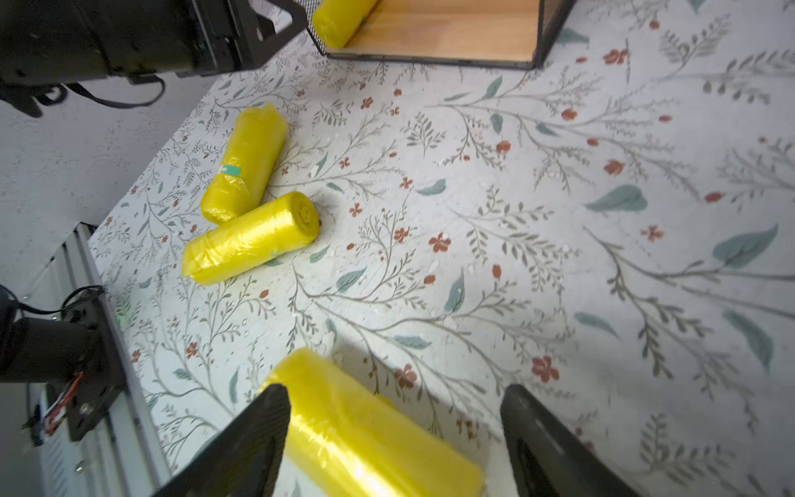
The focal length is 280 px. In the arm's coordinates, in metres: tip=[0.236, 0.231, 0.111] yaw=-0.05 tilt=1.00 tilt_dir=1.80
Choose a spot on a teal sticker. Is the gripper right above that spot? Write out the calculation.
Teal sticker: at (227, 170)
Going straight down, the gripper lands at: (457, 401)
Gap right in the image ≈ -0.213 m
Gap up in the image ≈ 0.202 m
Image right, in the arm's axes = (cos(yaw), sin(yaw)) = (cos(-0.05), sin(-0.05)) = (0.999, -0.050)
Image up, in the arm's axes = (-sin(yaw), cos(yaw)) = (0.050, 0.999)
Move = gap right · image right + gap up · image up = -0.213 · (0.999, -0.050) + 0.202 · (0.050, 0.999) = (-0.203, 0.212) m
Goal = tip + move = (0.236, 0.231) + (-0.203, 0.212) = (0.033, 0.443) m
Length of the move = √((-0.203)² + 0.212²) = 0.294 m
Lined up (within 0.02 m)? 0.294 ≥ 0.02, so no
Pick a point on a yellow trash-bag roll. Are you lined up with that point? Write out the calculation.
Yellow trash-bag roll: at (233, 195)
Going straight down, the gripper lands at: (457, 401)
Gap right in the image ≈ -0.208 m
Gap up in the image ≈ 0.175 m
Image right, in the arm's axes = (cos(yaw), sin(yaw)) = (cos(-0.05), sin(-0.05)) = (0.999, -0.050)
Image up, in the arm's axes = (-sin(yaw), cos(yaw)) = (0.050, 0.999)
Move = gap right · image right + gap up · image up = -0.208 · (0.999, -0.050) + 0.175 · (0.050, 0.999) = (-0.199, 0.185) m
Goal = tip + move = (0.236, 0.231) + (-0.199, 0.185) = (0.037, 0.416) m
Length of the move = √((-0.199)² + 0.185²) = 0.272 m
Lined up (within 0.02 m)? 0.272 ≥ 0.02, so no
